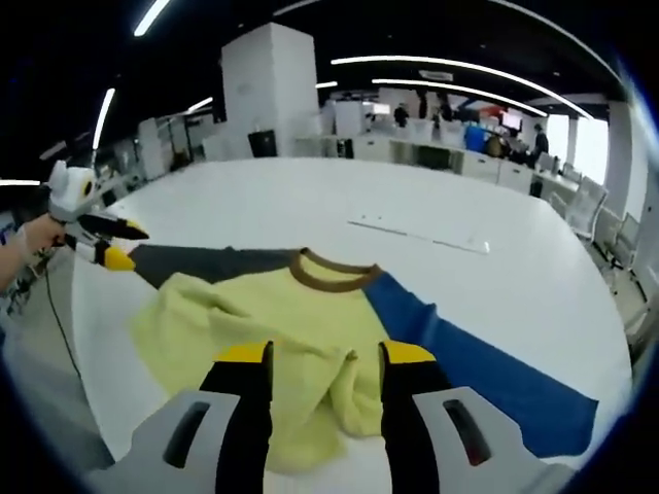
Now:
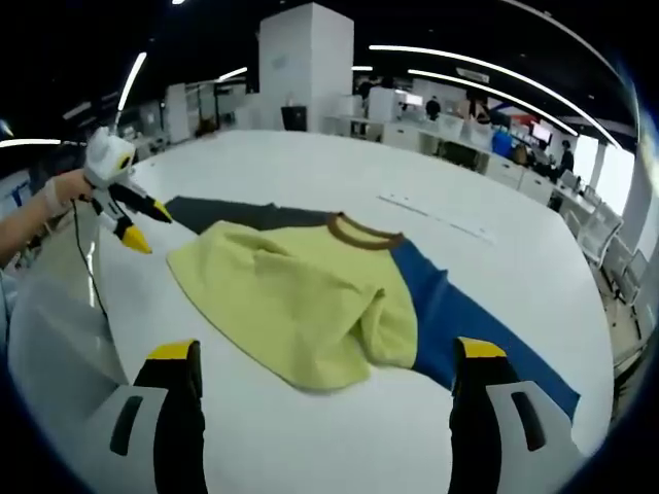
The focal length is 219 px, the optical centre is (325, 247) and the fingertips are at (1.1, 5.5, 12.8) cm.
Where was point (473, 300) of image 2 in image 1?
[472, 334]
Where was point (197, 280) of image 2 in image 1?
[156, 345]
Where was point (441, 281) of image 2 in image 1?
[429, 318]
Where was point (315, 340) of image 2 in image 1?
[280, 420]
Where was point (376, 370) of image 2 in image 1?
[353, 443]
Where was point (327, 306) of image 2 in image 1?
[288, 377]
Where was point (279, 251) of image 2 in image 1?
[233, 310]
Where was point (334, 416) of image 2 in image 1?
out of view
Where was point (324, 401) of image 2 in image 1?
[295, 484]
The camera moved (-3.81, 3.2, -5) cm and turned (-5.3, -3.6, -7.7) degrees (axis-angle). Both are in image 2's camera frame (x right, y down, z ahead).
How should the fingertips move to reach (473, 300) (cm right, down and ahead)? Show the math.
Match in image 1: (472, 334)
Lens distortion: too large to triangulate
Depth by eye ≈ 25.1 cm
Right of the camera ≈ 20.8 cm
Down from the camera ≈ 7.4 cm
Offset = (right, down, depth) - fingertips = (20.8, 7.4, 25.1) - (1.1, 5.5, 12.8) = (19.7, 1.9, 12.3) cm
Is that point where the fingertips would close? no
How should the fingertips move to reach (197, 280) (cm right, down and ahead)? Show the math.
Match in image 1: (156, 345)
Lens distortion: too large to triangulate
Depth by eye ≈ 27.2 cm
Right of the camera ≈ -18.4 cm
Down from the camera ≈ 4.7 cm
Offset = (right, down, depth) - fingertips = (-18.4, 4.7, 27.2) - (1.1, 5.5, 12.8) = (-19.5, -0.8, 14.4) cm
Is that point where the fingertips would close? no
